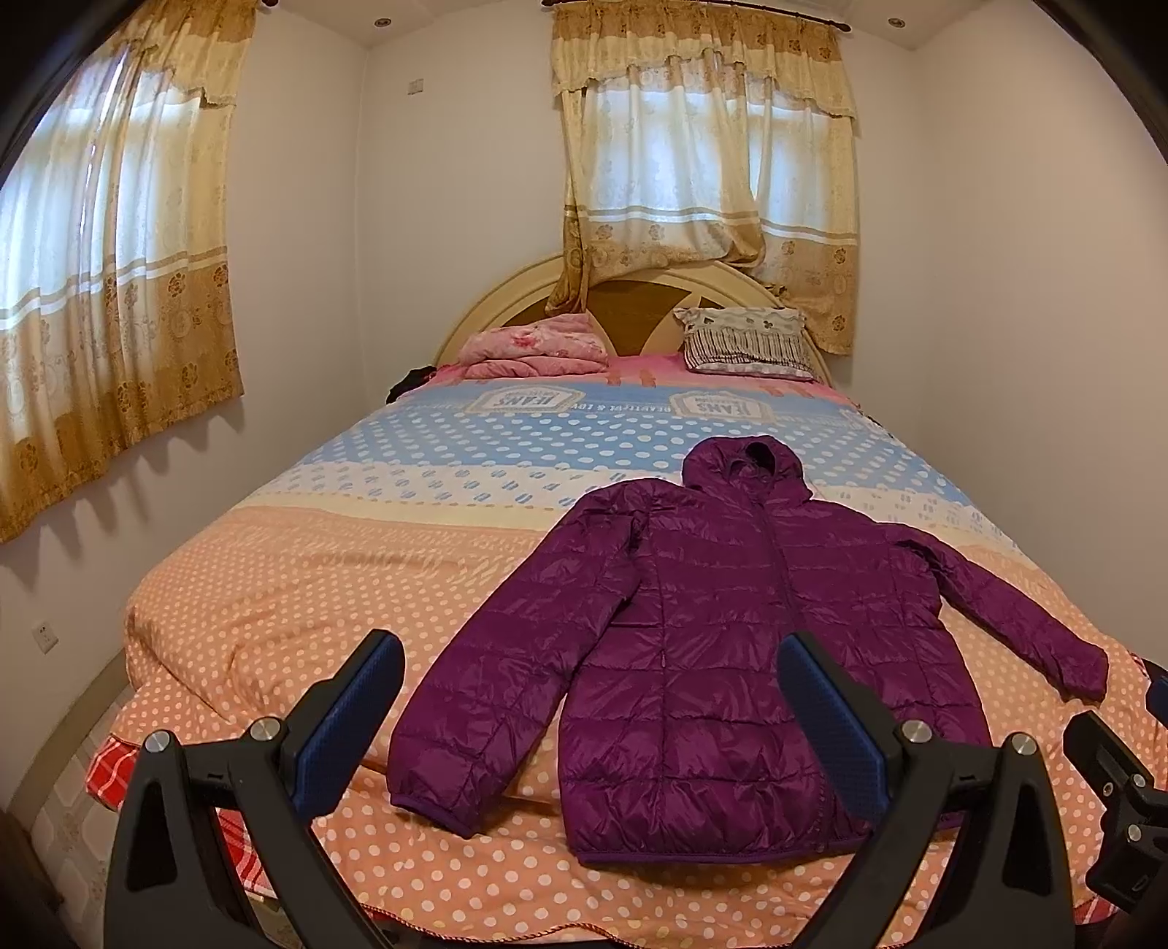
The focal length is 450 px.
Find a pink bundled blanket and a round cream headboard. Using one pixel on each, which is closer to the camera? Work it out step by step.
Pink bundled blanket: pixel (561, 344), depth ≈ 159.4 cm
Round cream headboard: pixel (630, 308), depth ≈ 186.2 cm
Depths: 159.4 < 186.2
Answer: pink bundled blanket
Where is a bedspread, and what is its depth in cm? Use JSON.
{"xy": [399, 525], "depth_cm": 65.3}
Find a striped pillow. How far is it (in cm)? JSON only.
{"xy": [736, 341], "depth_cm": 166.5}
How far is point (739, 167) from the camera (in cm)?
148.2
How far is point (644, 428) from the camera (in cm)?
103.0
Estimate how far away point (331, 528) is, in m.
0.639
